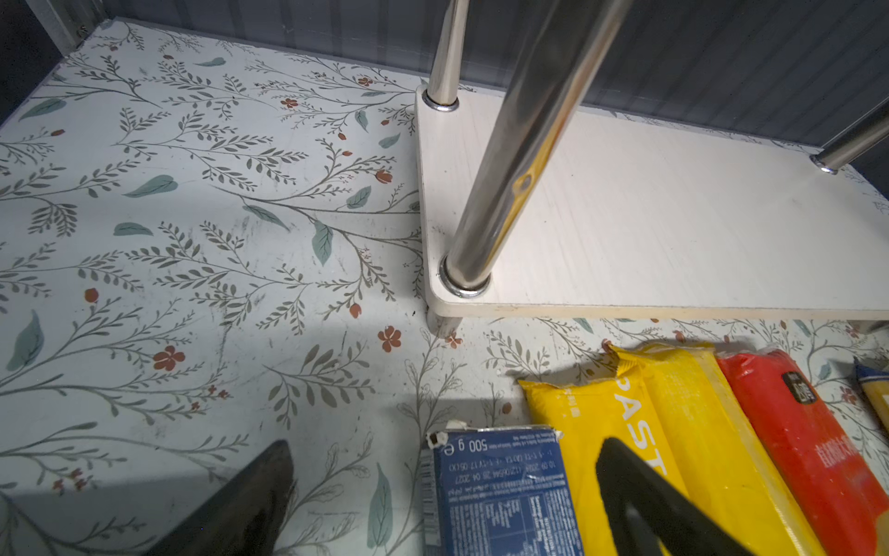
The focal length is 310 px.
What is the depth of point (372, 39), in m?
0.40
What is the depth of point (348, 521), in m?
0.16
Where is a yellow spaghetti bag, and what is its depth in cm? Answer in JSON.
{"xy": [736, 487], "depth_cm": 18.5}
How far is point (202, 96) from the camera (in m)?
0.29
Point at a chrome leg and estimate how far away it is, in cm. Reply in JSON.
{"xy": [560, 60], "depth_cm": 8.1}
